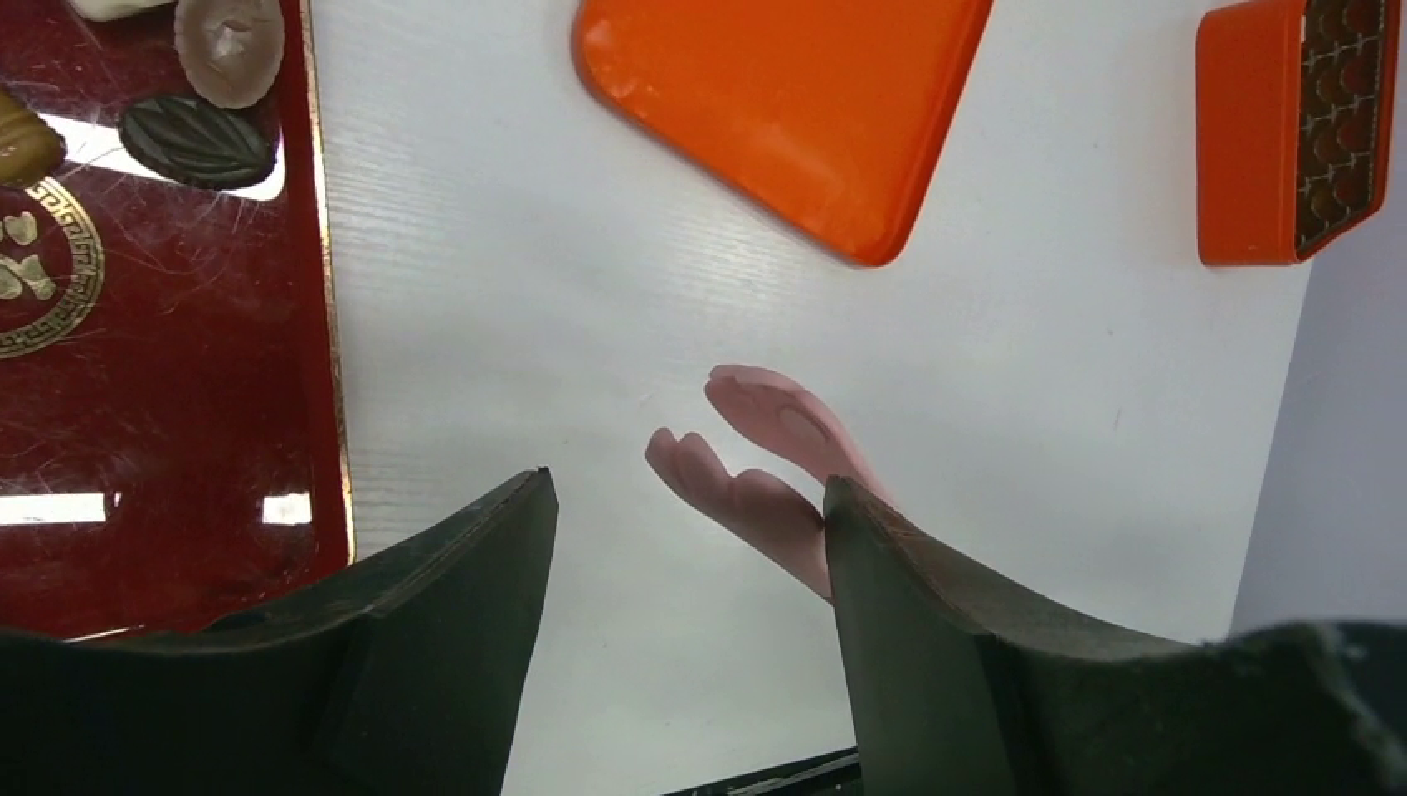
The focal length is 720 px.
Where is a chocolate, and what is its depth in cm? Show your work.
Pixel: (188, 140)
Edge pixels: (183, 183), (210, 103)
Span in the image = √((210 − 183)² + (183 − 103)²) = 84 px
Actual span ≈ 2.3 cm
Distance = focal length × actual span / span in the image = 720 × 2.3 / 84 = 19.7 cm
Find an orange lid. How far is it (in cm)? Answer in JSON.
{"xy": [798, 90], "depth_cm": 31.9}
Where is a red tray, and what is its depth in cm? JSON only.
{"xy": [178, 496], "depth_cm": 21.7}
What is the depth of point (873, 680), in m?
0.100
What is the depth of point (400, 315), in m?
0.245
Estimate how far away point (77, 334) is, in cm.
19.8
